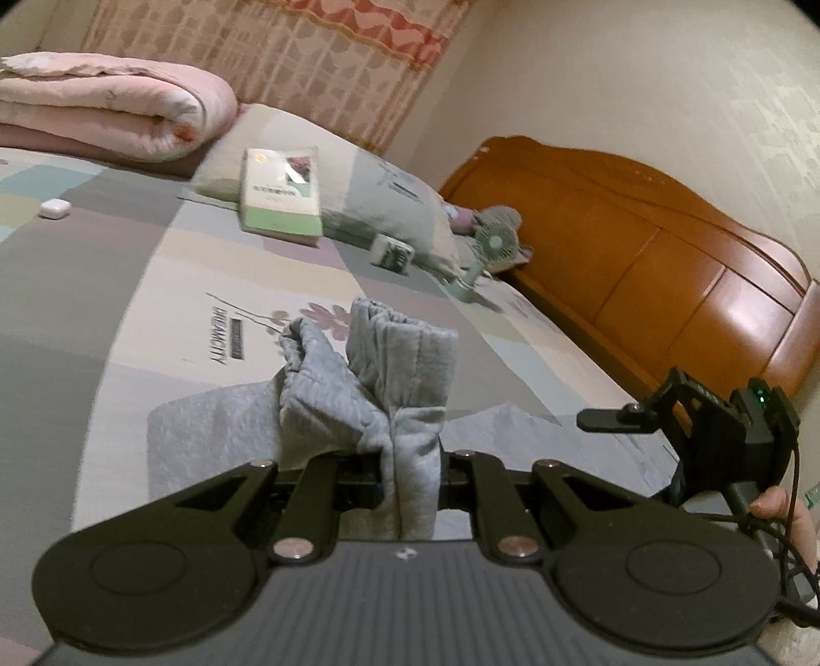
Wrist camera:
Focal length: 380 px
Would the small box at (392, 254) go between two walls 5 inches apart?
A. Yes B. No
A

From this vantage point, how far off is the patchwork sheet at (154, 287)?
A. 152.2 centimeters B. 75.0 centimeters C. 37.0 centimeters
C

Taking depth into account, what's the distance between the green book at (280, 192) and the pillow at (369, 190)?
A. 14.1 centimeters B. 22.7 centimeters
B

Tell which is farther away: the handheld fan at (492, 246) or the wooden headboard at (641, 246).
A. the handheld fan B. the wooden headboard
B

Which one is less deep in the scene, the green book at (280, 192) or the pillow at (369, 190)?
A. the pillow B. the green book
B

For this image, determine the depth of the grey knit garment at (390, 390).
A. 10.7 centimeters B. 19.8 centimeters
A

